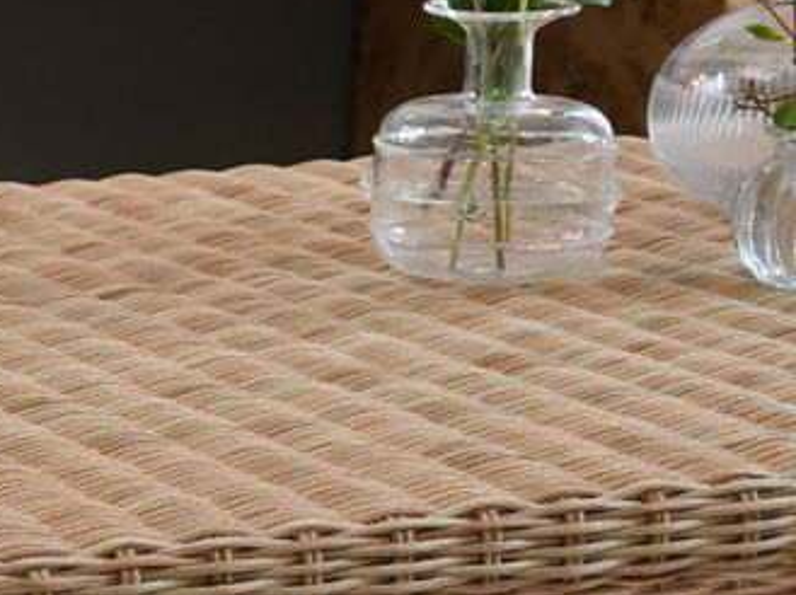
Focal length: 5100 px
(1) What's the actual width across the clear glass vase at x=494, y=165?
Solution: about 0.12 metres
